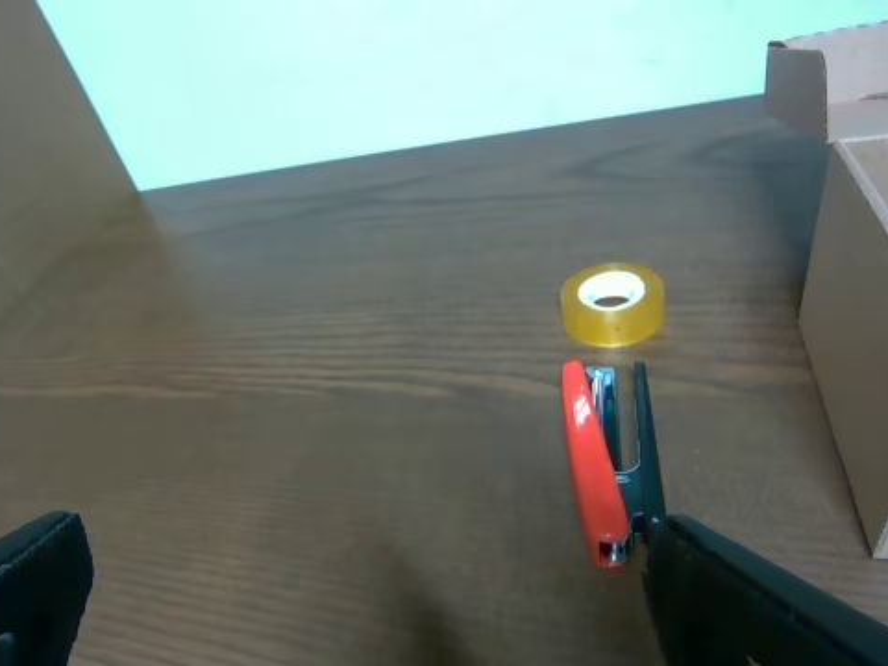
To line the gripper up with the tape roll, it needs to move 14cm to the right.
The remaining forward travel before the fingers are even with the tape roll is 25cm.
